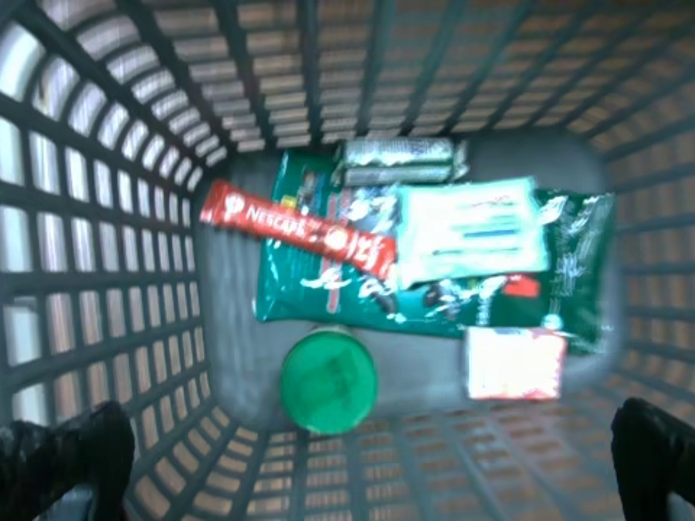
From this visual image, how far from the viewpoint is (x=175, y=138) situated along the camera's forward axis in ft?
1.037

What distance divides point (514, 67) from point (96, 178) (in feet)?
0.822

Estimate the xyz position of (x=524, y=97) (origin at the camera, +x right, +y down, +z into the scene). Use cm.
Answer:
(13.0, -11.9, 33.5)

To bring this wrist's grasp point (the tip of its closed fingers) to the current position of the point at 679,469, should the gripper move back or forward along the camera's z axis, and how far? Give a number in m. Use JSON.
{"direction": "back", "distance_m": 0.025}

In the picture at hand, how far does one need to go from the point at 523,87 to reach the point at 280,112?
167 mm

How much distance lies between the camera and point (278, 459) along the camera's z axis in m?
0.336

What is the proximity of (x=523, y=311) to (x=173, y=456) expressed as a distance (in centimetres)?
28.2

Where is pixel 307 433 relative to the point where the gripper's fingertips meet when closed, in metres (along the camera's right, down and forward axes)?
(-0.035, 0.101, 0.273)

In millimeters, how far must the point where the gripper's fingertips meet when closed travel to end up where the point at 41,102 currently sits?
203

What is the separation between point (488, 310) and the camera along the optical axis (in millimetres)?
387

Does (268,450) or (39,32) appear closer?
(39,32)

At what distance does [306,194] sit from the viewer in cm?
38.7

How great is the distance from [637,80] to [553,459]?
26.4cm

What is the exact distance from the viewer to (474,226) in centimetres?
37.7

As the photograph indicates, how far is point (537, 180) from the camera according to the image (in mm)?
400

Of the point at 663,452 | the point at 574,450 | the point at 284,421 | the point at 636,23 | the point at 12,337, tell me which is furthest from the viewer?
the point at 284,421

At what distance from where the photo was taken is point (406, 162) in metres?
0.370

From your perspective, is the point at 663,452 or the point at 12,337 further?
the point at 12,337

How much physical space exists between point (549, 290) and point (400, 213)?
14.3cm

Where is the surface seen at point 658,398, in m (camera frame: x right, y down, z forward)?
(0.232, 0.103, 0.335)

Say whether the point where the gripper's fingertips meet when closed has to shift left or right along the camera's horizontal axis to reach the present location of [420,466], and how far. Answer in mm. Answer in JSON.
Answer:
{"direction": "right", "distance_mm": 45}

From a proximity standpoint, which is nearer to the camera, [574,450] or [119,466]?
[119,466]

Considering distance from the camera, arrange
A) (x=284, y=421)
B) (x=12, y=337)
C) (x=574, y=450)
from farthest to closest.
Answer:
(x=284, y=421) → (x=574, y=450) → (x=12, y=337)

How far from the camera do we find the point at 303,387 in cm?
31.1

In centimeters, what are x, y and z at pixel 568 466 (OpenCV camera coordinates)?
(14.1, 13.2, 29.0)

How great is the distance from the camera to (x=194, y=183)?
37.5cm

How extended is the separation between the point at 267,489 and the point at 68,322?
0.161 m
